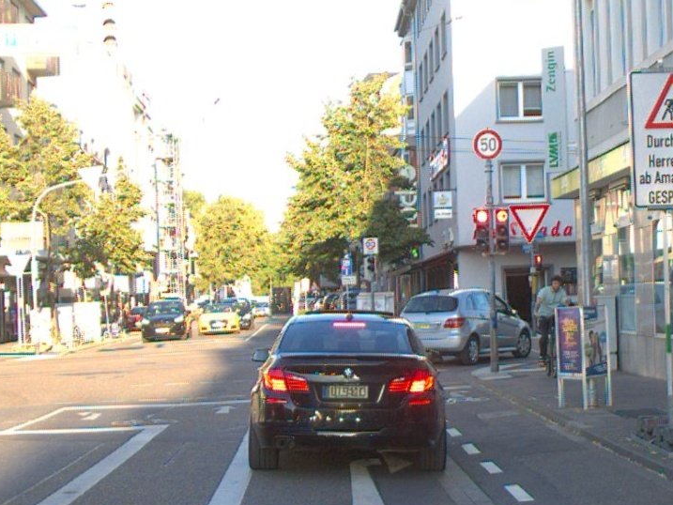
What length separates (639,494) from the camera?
38.4 feet

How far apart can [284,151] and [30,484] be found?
1960 inches

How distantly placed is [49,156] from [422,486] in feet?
148

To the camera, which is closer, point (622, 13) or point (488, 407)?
point (488, 407)

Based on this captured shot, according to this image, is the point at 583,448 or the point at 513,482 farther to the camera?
the point at 583,448

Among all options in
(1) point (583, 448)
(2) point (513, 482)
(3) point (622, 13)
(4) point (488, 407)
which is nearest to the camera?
(2) point (513, 482)

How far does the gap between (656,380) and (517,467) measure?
10.4m

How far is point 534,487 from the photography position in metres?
12.6

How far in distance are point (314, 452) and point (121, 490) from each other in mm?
1943

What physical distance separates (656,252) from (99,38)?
1012cm

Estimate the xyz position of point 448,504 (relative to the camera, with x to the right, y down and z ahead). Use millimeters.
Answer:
(893, 1917, 12028)

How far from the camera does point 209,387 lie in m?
28.5

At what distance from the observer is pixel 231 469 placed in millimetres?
14661

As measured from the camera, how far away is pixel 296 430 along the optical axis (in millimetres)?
13453

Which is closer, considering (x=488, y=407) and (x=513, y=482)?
(x=513, y=482)

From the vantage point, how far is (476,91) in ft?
195

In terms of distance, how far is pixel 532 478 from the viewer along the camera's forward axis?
13295 millimetres

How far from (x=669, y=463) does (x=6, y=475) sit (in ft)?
20.3

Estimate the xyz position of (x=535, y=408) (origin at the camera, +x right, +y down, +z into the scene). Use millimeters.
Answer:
(2707, 2025, 20415)

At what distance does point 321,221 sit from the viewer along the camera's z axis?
63.5 meters

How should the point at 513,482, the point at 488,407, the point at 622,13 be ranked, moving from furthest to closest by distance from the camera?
the point at 622,13 > the point at 488,407 > the point at 513,482

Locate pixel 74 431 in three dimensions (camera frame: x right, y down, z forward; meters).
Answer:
(-3.30, 2.15, 19.30)

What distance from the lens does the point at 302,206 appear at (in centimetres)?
6298
